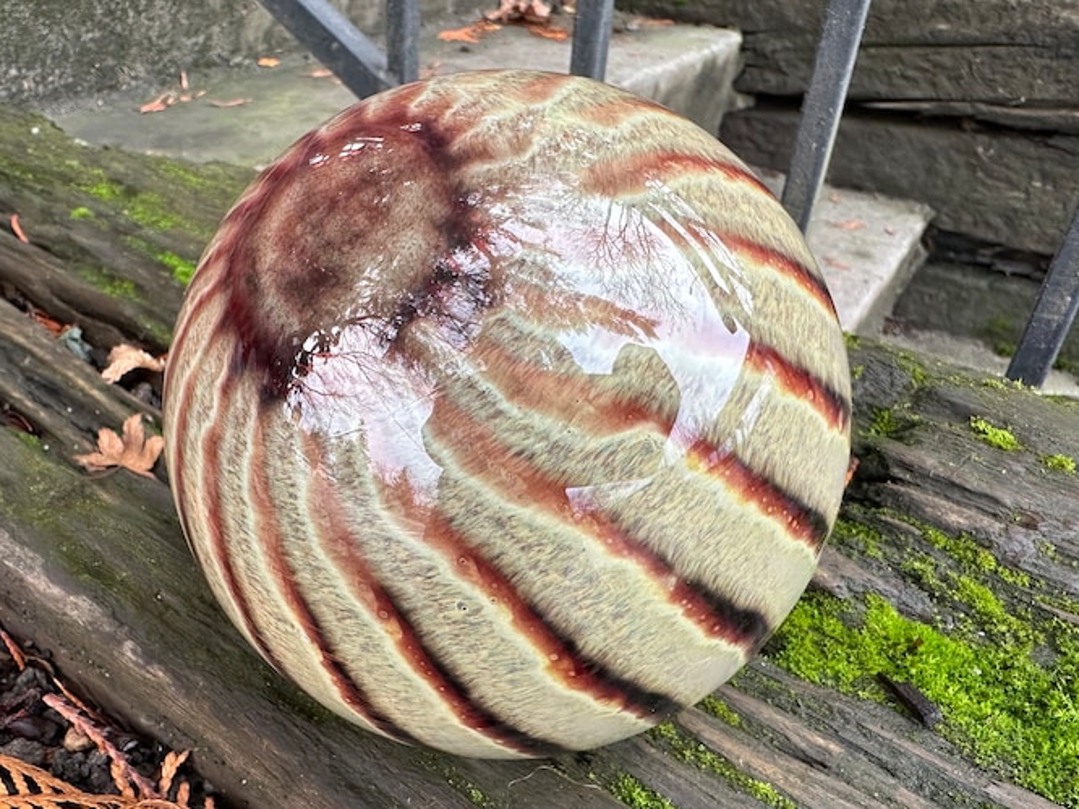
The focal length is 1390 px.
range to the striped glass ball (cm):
34.7
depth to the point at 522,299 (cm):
34.8
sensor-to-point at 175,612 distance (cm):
48.1
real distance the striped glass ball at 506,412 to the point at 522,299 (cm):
2.9
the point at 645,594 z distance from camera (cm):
36.1
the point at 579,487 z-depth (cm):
34.9
